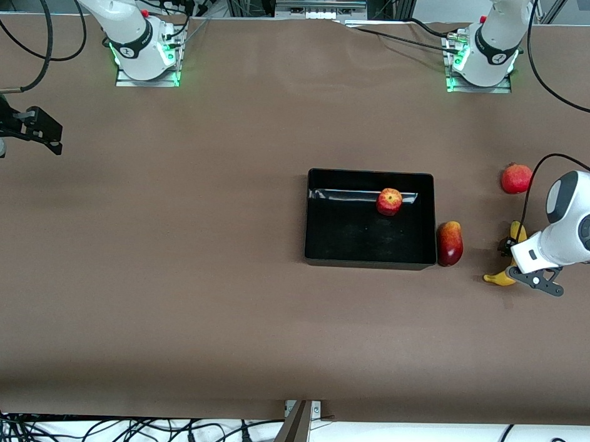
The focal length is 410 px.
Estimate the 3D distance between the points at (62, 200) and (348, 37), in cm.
97.2
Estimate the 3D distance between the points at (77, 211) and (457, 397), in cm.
110.0
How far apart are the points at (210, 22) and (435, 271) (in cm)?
105.7
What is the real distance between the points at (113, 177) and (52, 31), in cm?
58.5
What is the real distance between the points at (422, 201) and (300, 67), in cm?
56.4
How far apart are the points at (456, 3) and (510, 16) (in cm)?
143.8
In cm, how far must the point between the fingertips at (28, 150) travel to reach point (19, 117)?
10.8
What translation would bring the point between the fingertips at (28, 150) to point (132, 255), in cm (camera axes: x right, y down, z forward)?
0.3, 20.7, 39.5
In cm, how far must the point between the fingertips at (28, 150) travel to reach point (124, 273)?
45.5
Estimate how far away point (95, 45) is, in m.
1.291
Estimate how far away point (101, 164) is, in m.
1.169
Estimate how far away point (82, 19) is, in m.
1.328
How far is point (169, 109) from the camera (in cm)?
123.1
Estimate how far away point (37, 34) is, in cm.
131.4
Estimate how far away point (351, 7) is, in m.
2.204
